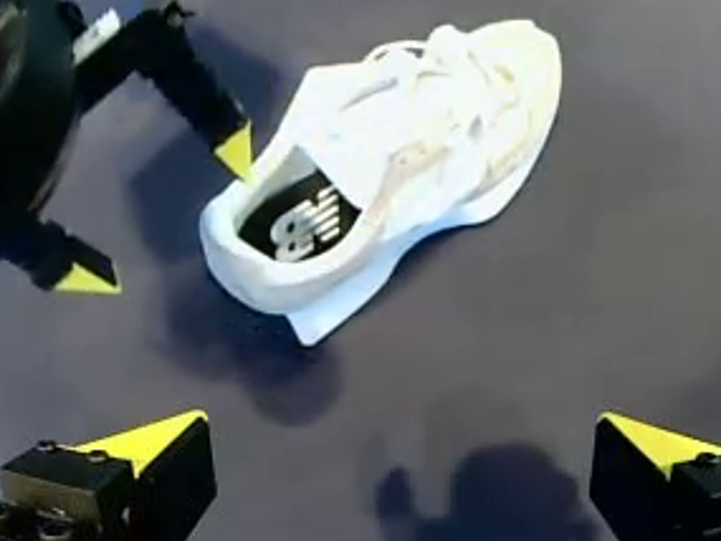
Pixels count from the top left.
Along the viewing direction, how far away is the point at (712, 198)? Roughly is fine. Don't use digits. three hundred thirty-five millimetres
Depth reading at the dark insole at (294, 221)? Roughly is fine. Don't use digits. three hundred forty millimetres
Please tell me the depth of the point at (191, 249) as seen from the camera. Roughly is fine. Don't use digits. four hundred ten millimetres
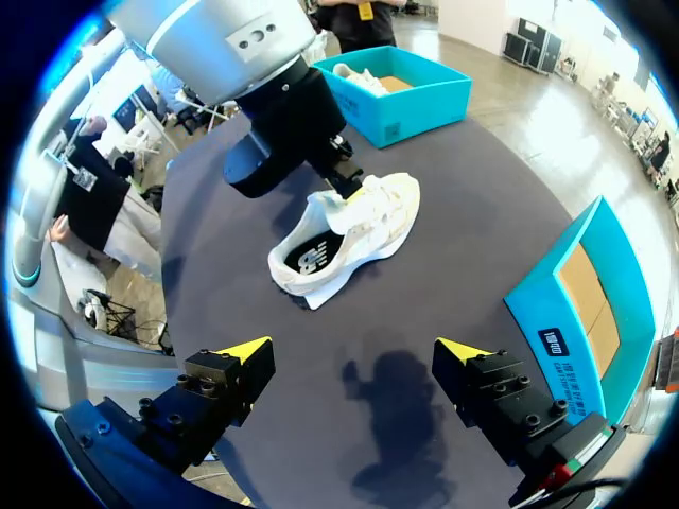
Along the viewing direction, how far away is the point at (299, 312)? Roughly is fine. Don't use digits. three hundred sixty millimetres
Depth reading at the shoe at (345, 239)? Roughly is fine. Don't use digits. two hundred seventy-eight millimetres
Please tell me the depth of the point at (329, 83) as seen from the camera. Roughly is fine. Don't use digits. four hundred fifty-seven millimetres
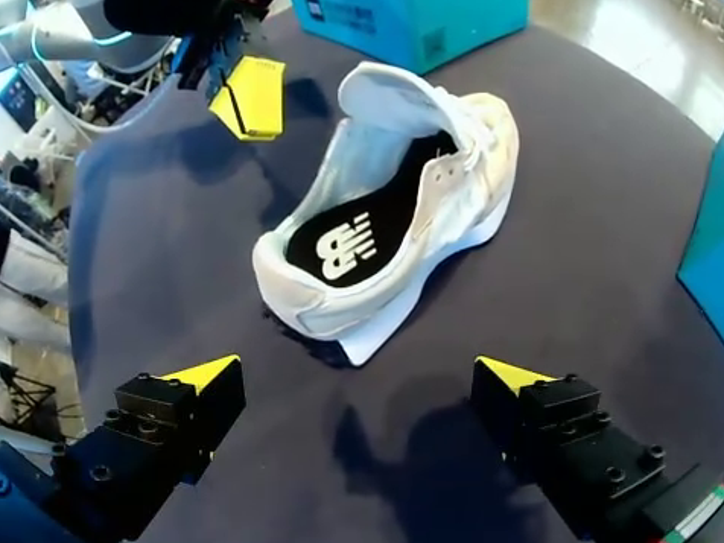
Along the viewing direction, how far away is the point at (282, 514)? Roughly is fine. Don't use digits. two hundred five millimetres
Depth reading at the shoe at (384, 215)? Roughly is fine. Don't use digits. two hundred thirty-seven millimetres
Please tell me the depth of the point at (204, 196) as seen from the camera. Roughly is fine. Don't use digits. three hundred sixty-seven millimetres
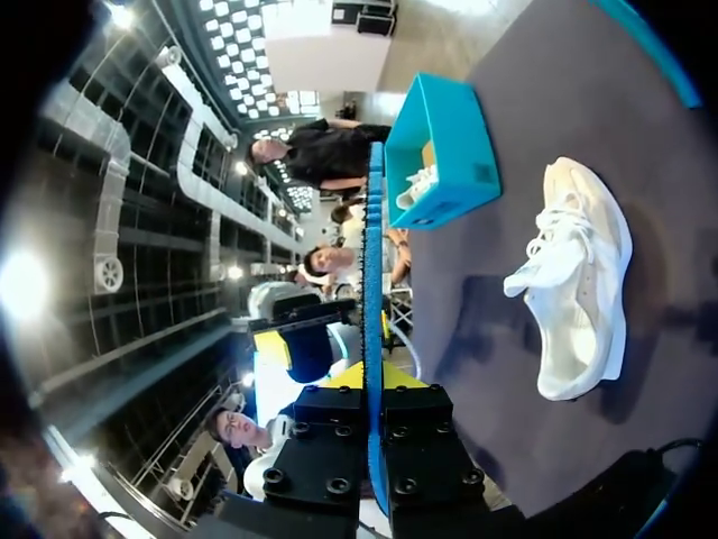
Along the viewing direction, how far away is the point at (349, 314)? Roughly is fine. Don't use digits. two hundred eighty-five millimetres
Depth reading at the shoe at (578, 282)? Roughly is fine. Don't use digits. one hundred fifty-eight millimetres
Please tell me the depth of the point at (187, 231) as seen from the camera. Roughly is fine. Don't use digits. four thousand four hundred twenty-nine millimetres
